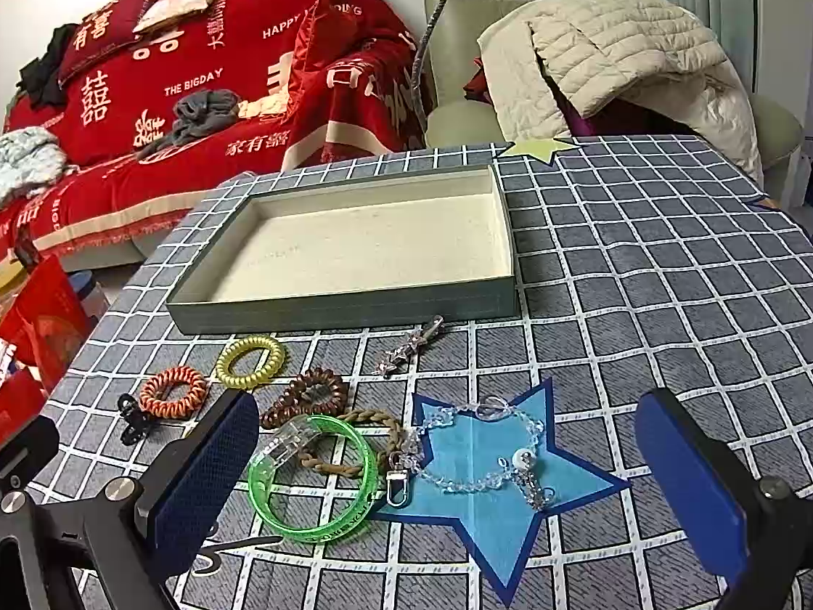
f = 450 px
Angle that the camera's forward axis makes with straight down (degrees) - 52°
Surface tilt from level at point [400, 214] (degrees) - 1°
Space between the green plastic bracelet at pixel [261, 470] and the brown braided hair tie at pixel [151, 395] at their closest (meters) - 0.08 meters
